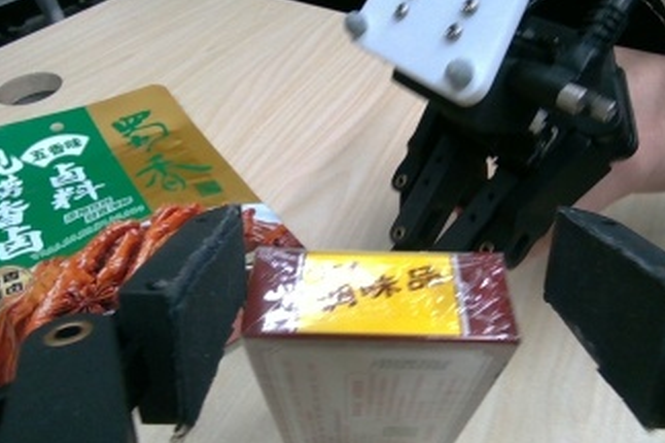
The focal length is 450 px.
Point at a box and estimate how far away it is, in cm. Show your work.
Position in the image: (381, 334)
Edges: (245, 349), (508, 356)
Size in pixels = √((508 - 245)² + (356 - 349)²) = 263 px
Actual size ≈ 5.3 cm
Depth = focal length × actual size / size in pixels = 450 × 5.3 / 263 = 9.1 cm
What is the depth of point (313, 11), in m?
0.464
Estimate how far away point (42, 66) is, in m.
0.387
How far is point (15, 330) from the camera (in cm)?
20.8
